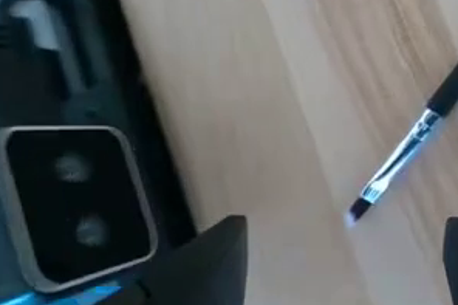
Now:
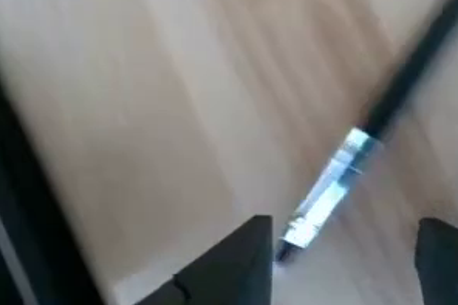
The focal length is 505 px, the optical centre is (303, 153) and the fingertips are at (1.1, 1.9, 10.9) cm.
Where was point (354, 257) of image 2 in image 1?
[415, 212]
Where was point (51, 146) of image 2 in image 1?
[177, 124]
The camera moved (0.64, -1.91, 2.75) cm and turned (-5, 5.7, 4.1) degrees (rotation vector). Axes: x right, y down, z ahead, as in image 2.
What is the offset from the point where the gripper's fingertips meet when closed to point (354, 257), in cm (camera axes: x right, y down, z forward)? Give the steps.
In image 1: (415, 212)
Lens distortion: small
With the camera's turn undone = (415, 212) rotated by (5, -5.7, -4.1) degrees = (365, 161)
Shift in y = 161 − 257 = -96 px
Pixels from centre = 161 − 153 = 8 px
Depth = (focal length × move down − pixels from centre × move ahead) / shift = (505 × (-1.91) − 8 × 2.75) / (-96) = (-964.55 − 22) / (-96) = -986.55 / (-96) = 10.3 cm
Right of the camera = (x − centre x) × depth / focal length = (354 − 303) × 10.3 / 505 = 1.0 cm
Down from the camera = (y − centre y) × depth / focal length = (257 − 153) × 10.3 / 505 = 2.1 cm
From the fingertips = (right, down, depth) − fingertips = (1.0, 2.1, 10.3) − (1.1, 1.9, 10.9) = (-0.1, 0.2, -0.6) cm
Is that point where the fingertips would close? yes
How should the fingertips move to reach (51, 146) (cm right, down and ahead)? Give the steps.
In image 1: (177, 124)
Lens distortion: small
With the camera's turn undone = (177, 124) rotated by (5, -5.7, -4.1) degrees = (117, 89)
Shift in x = 117 − 51 = 66 px
Pixels from centre = 117 − 303 = -186 px
Depth = (focal length × move right − pixels from centre × move ahead) / shift = (505 × 0.64 − (-186) × 2.75) / 66 = (323.2 − (-511.5)) / 66 = 834.7 / 66 = 12.6 cm
Right of the camera = (x − centre x) × depth / focal length = (51 − 303) × 12.6 / 505 = -6.3 cm
Down from the camera = (y − centre y) × depth / focal length = (146 − 153) × 12.6 / 505 = -0.2 cm
From the fingertips = (right, down, depth) − fingertips = (-6.3, -0.2, 12.6) − (1.1, 1.9, 10.9) = (-7.4, -2.1, 1.7) cm
Is that point where the fingertips would close? no
